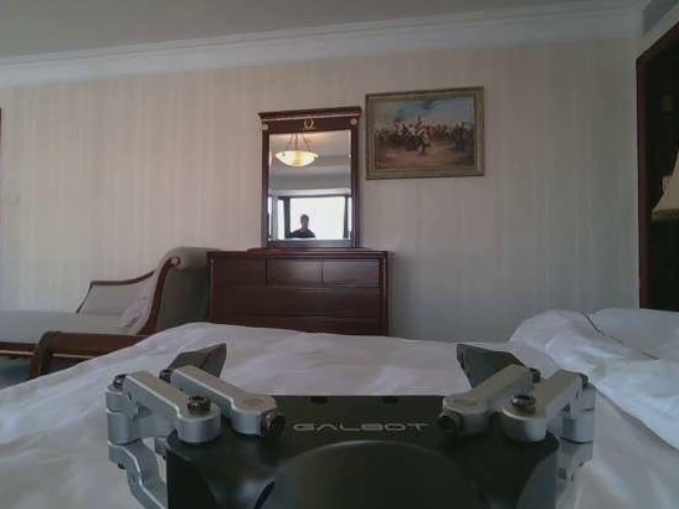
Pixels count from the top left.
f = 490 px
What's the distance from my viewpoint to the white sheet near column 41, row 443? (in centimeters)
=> 57.7 centimeters from the camera.
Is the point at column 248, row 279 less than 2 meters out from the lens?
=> no
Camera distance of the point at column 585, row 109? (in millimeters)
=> The point at column 585, row 109 sits about 3162 millimeters away.
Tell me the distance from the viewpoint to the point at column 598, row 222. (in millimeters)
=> It's roughly 3145 millimeters from the lens.
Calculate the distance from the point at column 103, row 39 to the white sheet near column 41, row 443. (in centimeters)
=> ~371.4 centimeters
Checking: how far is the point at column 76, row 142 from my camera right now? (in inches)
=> 148.6 inches.
